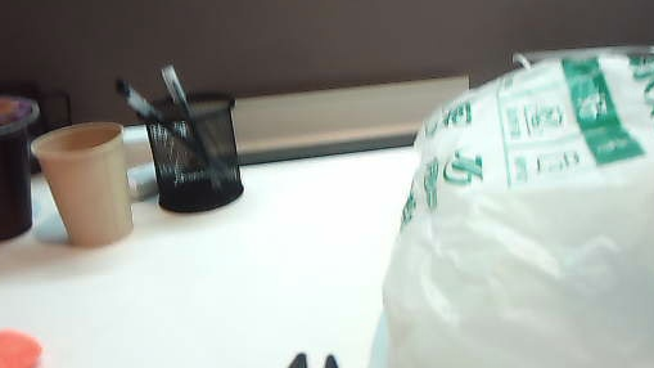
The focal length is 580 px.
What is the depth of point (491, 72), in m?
0.811
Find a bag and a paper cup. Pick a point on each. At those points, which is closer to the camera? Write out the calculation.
Bag: at (581, 266), depth ≈ 26.6 cm
Paper cup: at (81, 157), depth ≈ 47.0 cm
Compare the depths: 26.6 < 47.0
Closer: bag
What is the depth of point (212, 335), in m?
0.391
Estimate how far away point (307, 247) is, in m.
0.490
